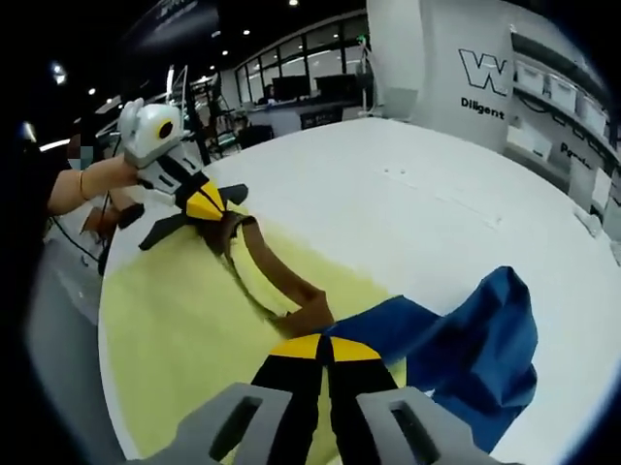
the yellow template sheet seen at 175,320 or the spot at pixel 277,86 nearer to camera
The yellow template sheet seen at 175,320.

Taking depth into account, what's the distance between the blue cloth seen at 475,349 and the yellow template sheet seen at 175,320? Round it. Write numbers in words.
Eleven inches.

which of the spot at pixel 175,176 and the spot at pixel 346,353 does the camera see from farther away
The spot at pixel 175,176.

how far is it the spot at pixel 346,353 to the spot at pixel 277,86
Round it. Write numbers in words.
One hundred nineteen inches.

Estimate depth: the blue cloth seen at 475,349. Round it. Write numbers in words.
Four inches.

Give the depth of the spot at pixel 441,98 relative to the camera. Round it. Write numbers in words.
Sixty-four inches.

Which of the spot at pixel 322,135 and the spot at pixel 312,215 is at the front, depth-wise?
The spot at pixel 312,215.

